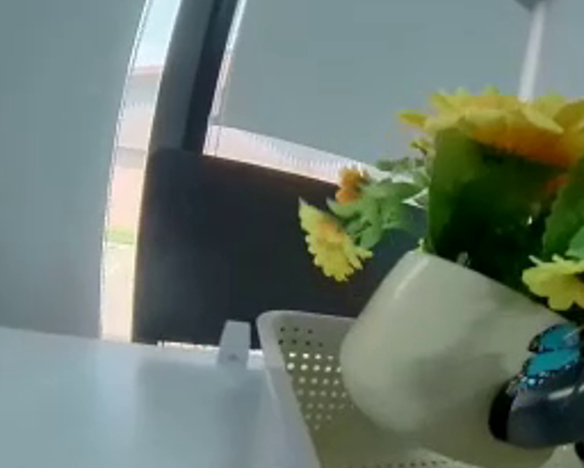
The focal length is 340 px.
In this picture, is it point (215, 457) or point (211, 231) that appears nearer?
point (215, 457)

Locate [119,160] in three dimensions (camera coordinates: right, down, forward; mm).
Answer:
(-290, -131, 570)

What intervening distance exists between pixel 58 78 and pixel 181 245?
37.9 cm

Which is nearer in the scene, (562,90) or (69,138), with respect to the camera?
(69,138)

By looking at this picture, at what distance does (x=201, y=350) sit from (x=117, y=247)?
0.286 m

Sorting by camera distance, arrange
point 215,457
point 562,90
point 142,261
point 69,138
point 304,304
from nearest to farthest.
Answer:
point 215,457 < point 142,261 < point 304,304 < point 69,138 < point 562,90

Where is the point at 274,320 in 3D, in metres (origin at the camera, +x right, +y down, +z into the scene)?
(-0.013, 0.062, 0.245)

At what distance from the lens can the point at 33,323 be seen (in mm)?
528

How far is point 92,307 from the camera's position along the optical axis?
1.828 feet

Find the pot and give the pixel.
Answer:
(434, 361)

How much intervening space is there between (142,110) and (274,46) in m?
0.264

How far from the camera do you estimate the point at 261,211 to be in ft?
1.332

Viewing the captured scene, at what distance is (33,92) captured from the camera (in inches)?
19.30

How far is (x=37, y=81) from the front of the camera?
490mm

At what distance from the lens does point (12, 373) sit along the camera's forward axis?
0.991ft

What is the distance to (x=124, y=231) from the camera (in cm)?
60.9

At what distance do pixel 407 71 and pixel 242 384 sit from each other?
680 millimetres

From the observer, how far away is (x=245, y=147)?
0.696 meters
